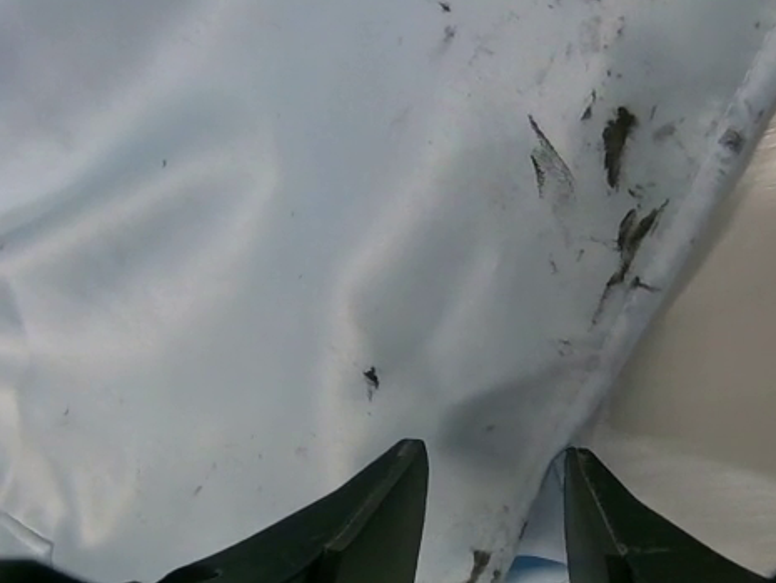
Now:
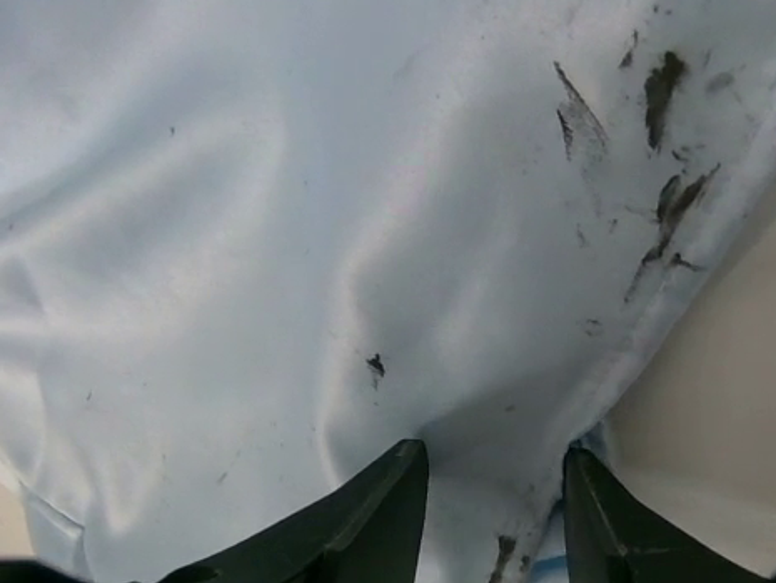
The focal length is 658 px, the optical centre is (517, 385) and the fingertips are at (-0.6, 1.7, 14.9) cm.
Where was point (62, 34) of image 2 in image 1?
[65, 77]
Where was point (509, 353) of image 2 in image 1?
[493, 367]
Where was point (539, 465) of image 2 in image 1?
[514, 484]
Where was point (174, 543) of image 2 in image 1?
[146, 556]
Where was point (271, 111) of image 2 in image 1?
[261, 149]
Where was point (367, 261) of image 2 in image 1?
[365, 283]
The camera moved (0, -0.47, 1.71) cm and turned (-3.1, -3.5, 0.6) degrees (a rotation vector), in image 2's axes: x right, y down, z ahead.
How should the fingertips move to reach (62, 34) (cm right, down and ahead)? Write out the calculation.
In image 1: (65, 77)
Lens distortion: small
Without the rotation = (65, 77) rotated by (3.1, 3.5, -0.6) degrees = (108, 50)
Disparity in x = 108 − 62 = 46 px
Pixels from centre = 108 − 517 = -409 px
Depth = (focal length × move right − pixels from centre × move ahead) ÷ disparity = (658 × 0 − (-409) × 1.71) ÷ 46 = (0 − (-699.39)) ÷ 46 = 699.39 ÷ 46 = 15.2 cm
Right of the camera ≈ -10.7 cm
Down from the camera ≈ -8.2 cm
From the fingertips = (right, down, depth) − fingertips = (-10.7, -8.2, 15.2) − (-0.6, 1.7, 14.9) = (-10.1, -9.9, 0.3) cm
Between the fingers? no
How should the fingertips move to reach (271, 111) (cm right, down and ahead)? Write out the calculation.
In image 1: (261, 149)
Lens distortion: small
Without the rotation = (261, 149) rotated by (3.1, 3.5, -0.6) degrees = (299, 116)
Disparity in x = 299 − 271 = 28 px
Pixels from centre = 299 − 517 = -218 px
Depth = (focal length × move right − pixels from centre × move ahead) ÷ disparity = (658 × 0 − (-218) × 1.71) ÷ 28 = (0 − (-372.78)) ÷ 28 = 372.78 ÷ 28 = 13.3 cm
Right of the camera = (x − centre x) × depth ÷ focal length = (271 − 517) × 13.3 ÷ 658 = -5.0 cm
Down from the camera = (y − centre y) × depth ÷ focal length = (111 − 385) × 13.3 ÷ 658 = -5.5 cm
From the fingertips = (right, down, depth) − fingertips = (-5.0, -5.5, 13.3) − (-0.6, 1.7, 14.9) = (-4.4, -7.2, -1.6) cm
Between the fingers? no
